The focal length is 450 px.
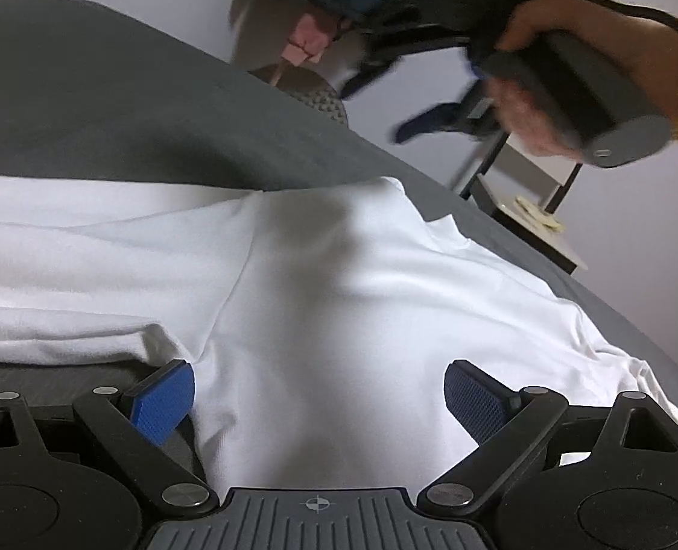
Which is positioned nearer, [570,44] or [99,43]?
[570,44]

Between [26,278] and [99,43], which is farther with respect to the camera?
[99,43]

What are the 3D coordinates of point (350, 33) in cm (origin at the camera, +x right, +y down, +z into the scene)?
(5.0, -85.6, 142.9)

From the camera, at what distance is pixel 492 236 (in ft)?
1.798

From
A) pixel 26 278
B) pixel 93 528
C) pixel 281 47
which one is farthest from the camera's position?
pixel 281 47

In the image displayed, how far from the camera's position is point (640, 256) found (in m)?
1.686

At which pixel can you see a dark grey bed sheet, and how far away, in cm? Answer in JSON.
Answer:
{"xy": [35, 93], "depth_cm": 24.2}

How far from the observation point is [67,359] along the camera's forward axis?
12.7cm

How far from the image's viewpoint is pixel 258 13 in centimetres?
128.7

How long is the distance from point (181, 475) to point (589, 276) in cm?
203.2

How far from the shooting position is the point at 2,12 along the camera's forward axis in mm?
320

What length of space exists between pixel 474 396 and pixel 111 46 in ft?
1.572

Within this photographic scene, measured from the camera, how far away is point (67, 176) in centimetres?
20.1

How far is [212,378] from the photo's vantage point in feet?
0.509

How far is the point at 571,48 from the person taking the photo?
172 mm

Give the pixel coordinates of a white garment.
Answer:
(330, 273)

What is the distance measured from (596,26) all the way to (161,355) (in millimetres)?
236

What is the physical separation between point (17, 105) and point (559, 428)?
0.322 meters

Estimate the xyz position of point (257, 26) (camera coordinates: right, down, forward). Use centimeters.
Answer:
(-26.9, -84.0, 132.9)
